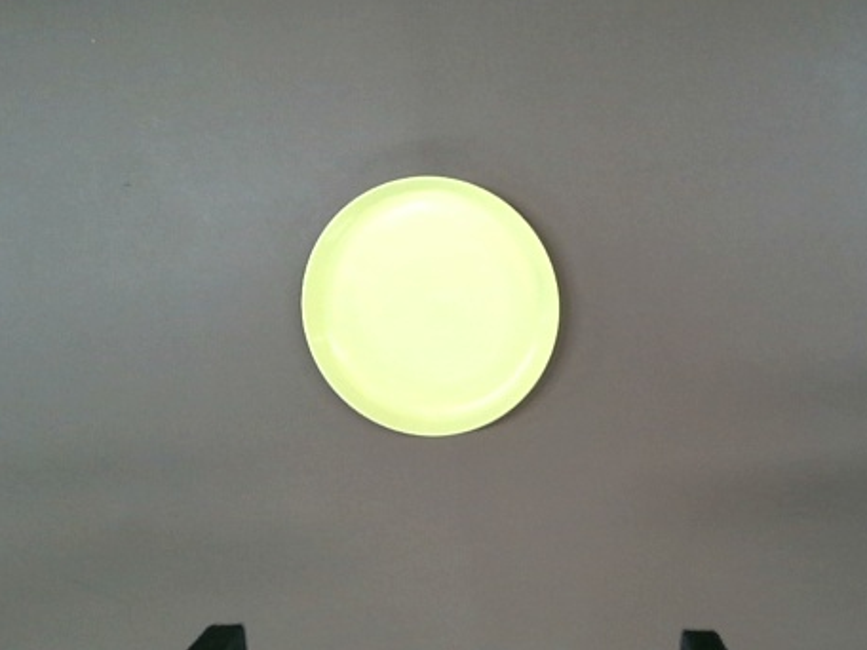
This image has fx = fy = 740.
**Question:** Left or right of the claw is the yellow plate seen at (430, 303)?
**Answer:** left

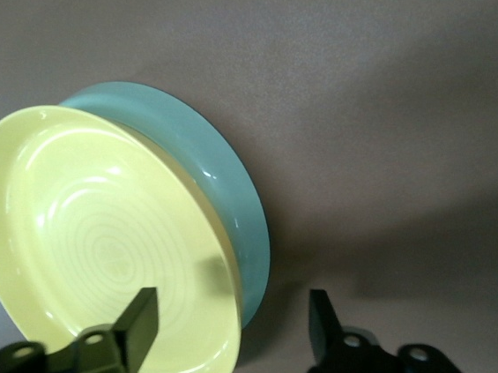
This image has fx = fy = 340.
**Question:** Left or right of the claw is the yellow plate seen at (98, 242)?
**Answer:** left

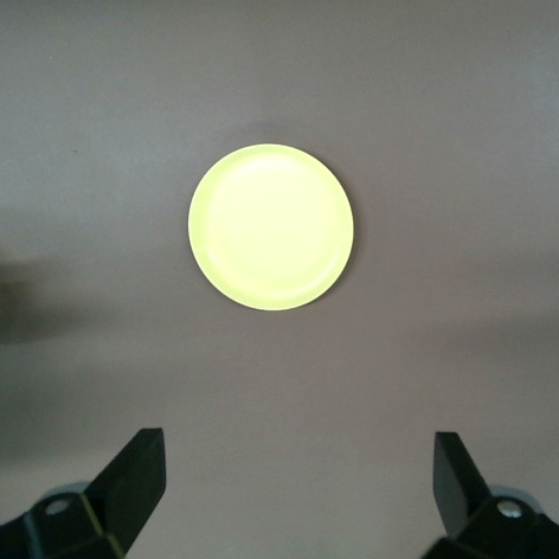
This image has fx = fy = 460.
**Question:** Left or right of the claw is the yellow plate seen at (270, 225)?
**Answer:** left

